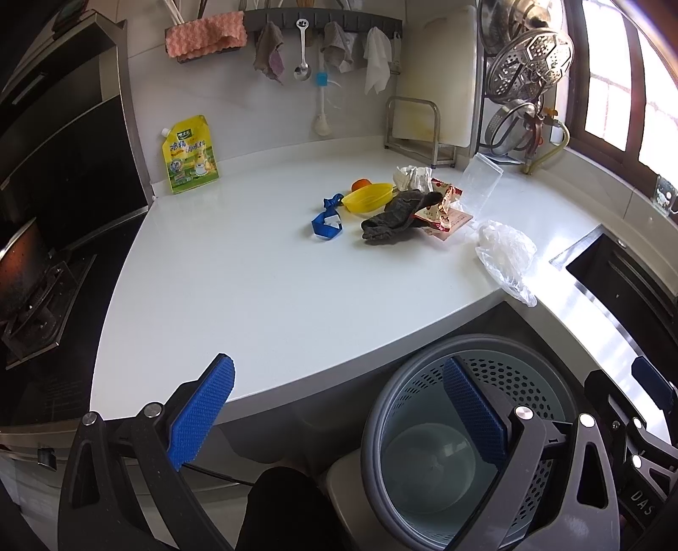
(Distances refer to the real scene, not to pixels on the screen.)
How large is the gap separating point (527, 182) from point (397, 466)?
2.547 ft

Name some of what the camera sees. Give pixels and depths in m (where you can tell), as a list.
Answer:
- white countertop (254,276): 0.274 m
- crumpled clear plastic bag (504,254)
- yellow spouted pouch (191,155): 0.495 m
- perforated pale-blue waste bin (500,382)

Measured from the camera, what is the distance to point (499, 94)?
396mm

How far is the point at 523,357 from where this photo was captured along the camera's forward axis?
0.260 metres

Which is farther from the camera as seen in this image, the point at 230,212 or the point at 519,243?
the point at 230,212

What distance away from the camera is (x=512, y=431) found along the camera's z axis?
5.8cm

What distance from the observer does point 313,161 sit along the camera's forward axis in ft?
1.977

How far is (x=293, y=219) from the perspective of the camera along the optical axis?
368 millimetres

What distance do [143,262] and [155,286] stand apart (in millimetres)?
82

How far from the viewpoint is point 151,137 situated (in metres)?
0.432

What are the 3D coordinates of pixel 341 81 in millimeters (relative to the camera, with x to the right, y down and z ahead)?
(5, -533, 534)

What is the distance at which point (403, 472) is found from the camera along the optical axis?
1.184ft

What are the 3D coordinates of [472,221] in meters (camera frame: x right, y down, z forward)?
(0.209, -0.098, 0.360)

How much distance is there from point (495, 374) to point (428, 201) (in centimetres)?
25.3

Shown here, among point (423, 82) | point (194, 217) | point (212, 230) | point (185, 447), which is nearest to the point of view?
point (185, 447)

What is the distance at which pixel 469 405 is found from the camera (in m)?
0.082

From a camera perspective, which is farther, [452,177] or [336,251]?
[452,177]

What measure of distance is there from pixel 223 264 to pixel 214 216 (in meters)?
0.155
